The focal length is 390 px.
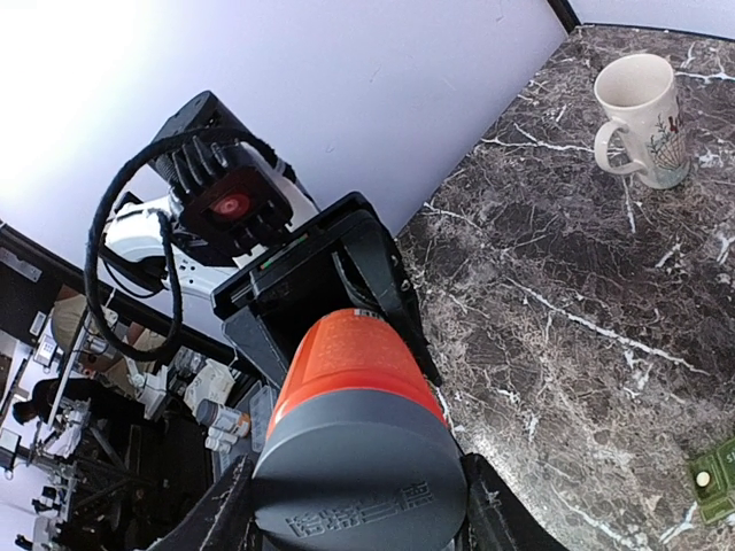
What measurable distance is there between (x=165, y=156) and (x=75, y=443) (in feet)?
12.34

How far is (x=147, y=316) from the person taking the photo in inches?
26.40

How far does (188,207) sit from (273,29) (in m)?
0.55

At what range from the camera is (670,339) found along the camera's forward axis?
11.59 inches

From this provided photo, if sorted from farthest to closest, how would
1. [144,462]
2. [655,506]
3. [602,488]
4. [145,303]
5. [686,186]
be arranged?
[144,462] → [145,303] → [686,186] → [602,488] → [655,506]

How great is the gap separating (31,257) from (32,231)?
4.7 centimetres

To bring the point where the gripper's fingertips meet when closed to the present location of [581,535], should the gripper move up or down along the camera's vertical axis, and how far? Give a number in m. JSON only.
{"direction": "down", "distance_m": 0.186}

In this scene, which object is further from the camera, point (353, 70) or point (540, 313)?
point (353, 70)

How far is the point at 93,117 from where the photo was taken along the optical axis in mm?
498

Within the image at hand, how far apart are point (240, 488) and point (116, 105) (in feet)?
2.10

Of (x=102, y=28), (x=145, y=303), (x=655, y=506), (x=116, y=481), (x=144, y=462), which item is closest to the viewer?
(x=655, y=506)

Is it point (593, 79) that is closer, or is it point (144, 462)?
point (593, 79)

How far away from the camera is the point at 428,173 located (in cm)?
72.4

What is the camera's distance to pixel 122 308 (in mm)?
643

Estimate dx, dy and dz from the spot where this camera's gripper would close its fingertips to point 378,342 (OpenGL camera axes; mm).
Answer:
(6, 31, -29)

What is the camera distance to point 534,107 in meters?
0.59

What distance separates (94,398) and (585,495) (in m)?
3.73

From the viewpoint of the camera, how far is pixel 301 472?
0.251 ft

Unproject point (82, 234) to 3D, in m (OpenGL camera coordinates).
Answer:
(-0.485, 0.073, -0.576)

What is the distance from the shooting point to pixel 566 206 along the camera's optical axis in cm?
46.2

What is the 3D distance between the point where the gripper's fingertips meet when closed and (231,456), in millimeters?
772

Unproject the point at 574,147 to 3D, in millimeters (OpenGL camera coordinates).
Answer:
(317, 187, -492)

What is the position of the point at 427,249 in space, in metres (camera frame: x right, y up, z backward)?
(0.116, 0.043, -0.633)

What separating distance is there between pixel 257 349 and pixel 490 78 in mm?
714

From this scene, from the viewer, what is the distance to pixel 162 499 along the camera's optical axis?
261.2 cm

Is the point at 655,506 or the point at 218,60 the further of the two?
the point at 218,60

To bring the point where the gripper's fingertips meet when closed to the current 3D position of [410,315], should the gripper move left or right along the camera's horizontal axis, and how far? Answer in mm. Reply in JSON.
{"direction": "right", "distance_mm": 24}
